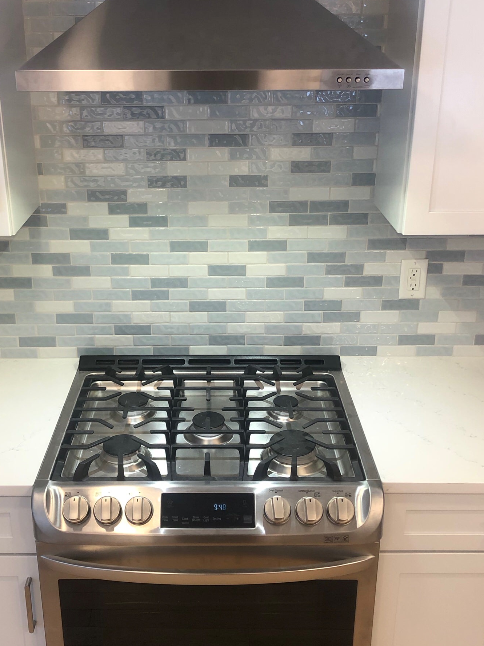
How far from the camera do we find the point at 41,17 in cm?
192

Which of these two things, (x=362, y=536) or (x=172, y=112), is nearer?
(x=362, y=536)

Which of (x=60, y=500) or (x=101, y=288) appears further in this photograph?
(x=101, y=288)

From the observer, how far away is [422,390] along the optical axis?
2.14m

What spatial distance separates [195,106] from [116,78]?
574 mm

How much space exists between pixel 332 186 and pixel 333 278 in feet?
0.92

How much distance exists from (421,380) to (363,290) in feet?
1.04

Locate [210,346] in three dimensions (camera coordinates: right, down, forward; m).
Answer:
(-0.10, 0.07, 2.28)

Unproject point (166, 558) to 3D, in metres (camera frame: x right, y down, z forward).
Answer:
(-0.18, 0.54, 1.68)

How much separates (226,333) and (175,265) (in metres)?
0.27

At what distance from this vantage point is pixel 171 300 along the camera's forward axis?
222 cm

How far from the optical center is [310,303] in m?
2.24

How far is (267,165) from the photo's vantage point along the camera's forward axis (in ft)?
6.86

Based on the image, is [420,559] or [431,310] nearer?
[420,559]

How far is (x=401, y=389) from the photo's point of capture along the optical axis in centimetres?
214

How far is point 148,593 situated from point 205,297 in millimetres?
874

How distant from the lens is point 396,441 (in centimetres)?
189

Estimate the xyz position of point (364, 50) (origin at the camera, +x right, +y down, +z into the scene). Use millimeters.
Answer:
(262, -585, 1558)

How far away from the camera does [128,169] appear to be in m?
2.08

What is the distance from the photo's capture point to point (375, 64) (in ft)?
4.97

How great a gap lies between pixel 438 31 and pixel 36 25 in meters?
1.05
